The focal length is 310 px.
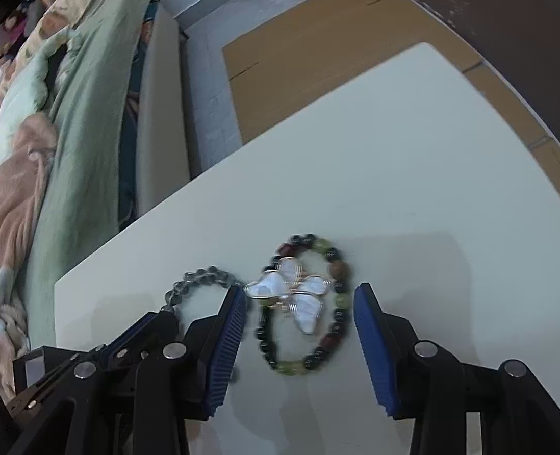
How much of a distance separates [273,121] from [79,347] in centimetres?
74.2

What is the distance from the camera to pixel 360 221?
0.159m

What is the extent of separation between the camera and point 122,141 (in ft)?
1.913

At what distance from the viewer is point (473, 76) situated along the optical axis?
1.918 feet

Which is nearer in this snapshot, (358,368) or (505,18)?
(358,368)

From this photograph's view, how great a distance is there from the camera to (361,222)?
6.24 inches

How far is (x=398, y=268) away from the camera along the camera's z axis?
0.143 m

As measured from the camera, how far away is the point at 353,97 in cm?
18.3

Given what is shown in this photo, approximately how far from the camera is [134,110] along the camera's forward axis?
0.682 meters

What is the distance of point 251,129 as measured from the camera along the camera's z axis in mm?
868

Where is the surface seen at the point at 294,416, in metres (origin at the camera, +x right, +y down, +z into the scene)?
(0.006, 0.100, 0.144)

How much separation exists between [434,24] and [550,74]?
431 mm

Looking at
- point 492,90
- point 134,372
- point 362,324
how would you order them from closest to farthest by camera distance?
point 134,372, point 362,324, point 492,90

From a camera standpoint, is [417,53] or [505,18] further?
[505,18]

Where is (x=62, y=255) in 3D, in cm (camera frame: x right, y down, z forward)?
(-29.5, 4.1, 34.9)

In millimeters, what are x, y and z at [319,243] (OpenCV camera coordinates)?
(20, 8, 161)

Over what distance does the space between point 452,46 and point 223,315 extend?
2.853 feet

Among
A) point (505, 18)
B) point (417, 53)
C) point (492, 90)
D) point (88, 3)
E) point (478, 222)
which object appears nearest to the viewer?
point (478, 222)

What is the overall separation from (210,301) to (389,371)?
138 millimetres

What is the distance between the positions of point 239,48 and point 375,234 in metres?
1.147

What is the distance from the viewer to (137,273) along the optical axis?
0.232 meters

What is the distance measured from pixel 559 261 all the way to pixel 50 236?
0.535 metres

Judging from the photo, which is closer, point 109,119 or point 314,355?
point 314,355
